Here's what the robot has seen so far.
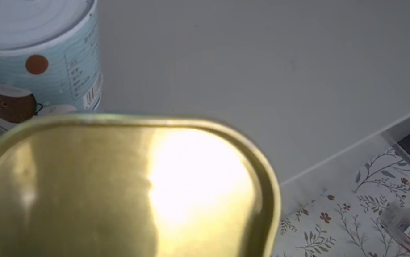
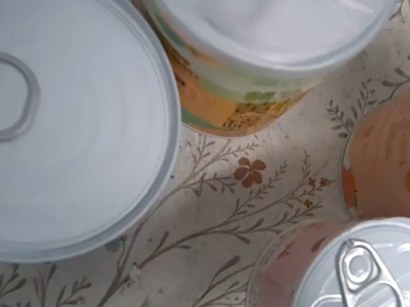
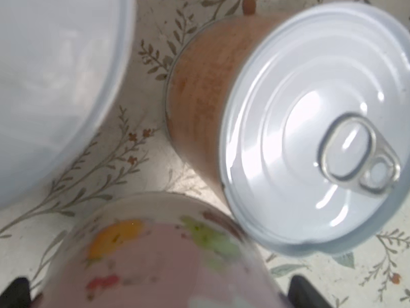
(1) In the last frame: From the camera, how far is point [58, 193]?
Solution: The picture puts point [58, 193] at a depth of 146 mm.
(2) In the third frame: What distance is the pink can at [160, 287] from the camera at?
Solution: Relative to the camera, the pink can at [160, 287] sits at a depth of 63 mm.
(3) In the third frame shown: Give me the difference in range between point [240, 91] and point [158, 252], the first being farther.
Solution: Relative to point [158, 252], point [240, 91] is further back by 21 mm.
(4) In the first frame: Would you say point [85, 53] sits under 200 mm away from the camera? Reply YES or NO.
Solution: YES
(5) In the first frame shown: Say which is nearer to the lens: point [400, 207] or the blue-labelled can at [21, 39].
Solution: Of the two, point [400, 207] and the blue-labelled can at [21, 39], the one nearest the camera is the blue-labelled can at [21, 39].
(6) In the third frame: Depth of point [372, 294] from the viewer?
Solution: The z-distance from the camera to point [372, 294] is 231 mm.
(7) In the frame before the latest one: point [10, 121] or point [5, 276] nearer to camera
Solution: Point [10, 121] and point [5, 276] differ in depth, and the closer of them is point [10, 121].
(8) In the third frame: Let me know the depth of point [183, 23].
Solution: The camera is separated from point [183, 23] by 145 mm.
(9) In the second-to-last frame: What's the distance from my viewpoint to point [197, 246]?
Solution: The scene depth at point [197, 246] is 169 mm.
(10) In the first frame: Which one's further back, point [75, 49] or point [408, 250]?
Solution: Of point [75, 49] and point [408, 250], the one sitting further away is point [408, 250].
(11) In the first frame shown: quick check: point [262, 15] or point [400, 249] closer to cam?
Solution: Comparing point [262, 15] and point [400, 249], the smaller distance from the camera belongs to point [262, 15].
